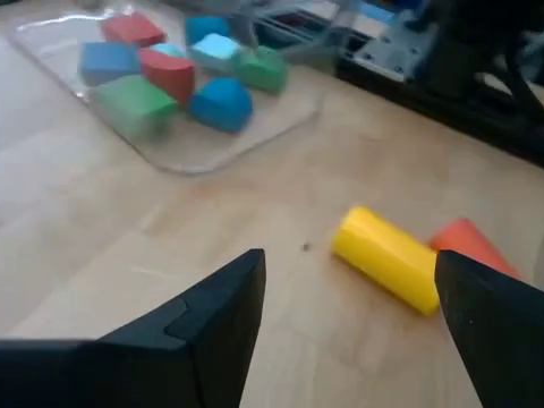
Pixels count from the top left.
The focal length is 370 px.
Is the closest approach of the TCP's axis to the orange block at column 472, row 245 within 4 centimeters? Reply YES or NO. NO.
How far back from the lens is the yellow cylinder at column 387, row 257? Approximately 18.2 centimeters.
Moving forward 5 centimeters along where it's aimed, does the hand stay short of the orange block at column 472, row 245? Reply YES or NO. YES.
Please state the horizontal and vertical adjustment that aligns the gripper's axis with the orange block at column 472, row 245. Right 7.1 centimeters and down 2.9 centimeters.
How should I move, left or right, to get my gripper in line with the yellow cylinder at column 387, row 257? Right.
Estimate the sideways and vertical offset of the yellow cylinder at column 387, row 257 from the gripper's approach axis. Right 2.5 centimeters and down 3.0 centimeters.
